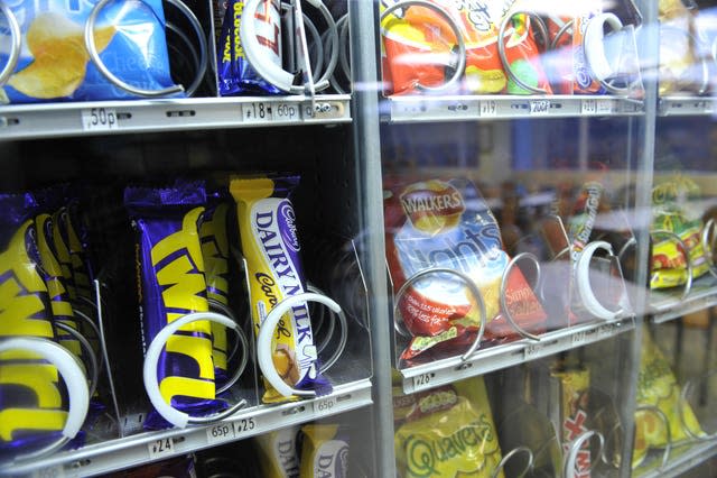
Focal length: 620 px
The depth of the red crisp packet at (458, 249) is 0.630 m.
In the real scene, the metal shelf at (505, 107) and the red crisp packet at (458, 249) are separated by 0.150 m, point to point.
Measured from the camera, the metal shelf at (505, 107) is 0.562 m away.
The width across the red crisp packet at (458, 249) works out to 0.114 m.
